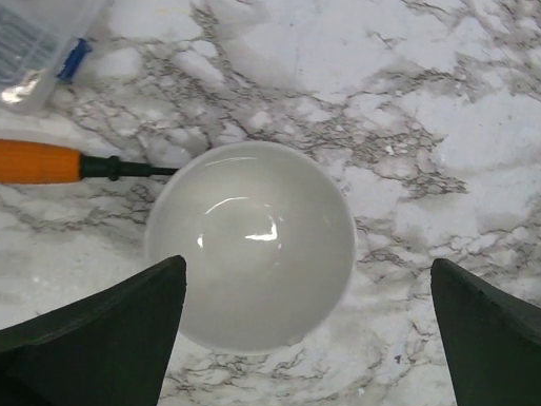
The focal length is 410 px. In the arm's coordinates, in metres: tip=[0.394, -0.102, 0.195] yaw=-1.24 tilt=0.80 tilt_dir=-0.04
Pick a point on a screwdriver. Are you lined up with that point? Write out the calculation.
Screwdriver: pixel (34, 160)
Where the gripper would land if lowered straight down: (237, 209)
Gap right in the picture ≈ -0.121 m
Gap up in the picture ≈ 0.037 m
Picture right, in the arm's axes = (cos(yaw), sin(yaw)) = (cos(-1.24), sin(-1.24)) = (0.325, -0.946)
Picture up, in the arm's axes = (-sin(yaw), cos(yaw)) = (0.946, 0.325)
Move = gap right · picture right + gap up · picture up = -0.121 · (0.325, -0.946) + 0.037 · (0.946, 0.325) = (-0.004, 0.126) m
Goal = tip + move = (0.394, -0.102) + (-0.004, 0.126) = (0.390, 0.024) m
Distance to move = √((-0.004)² + 0.126²) = 0.126 m
Lined up (within 0.02 m)? 0.126 ≥ 0.02, so no
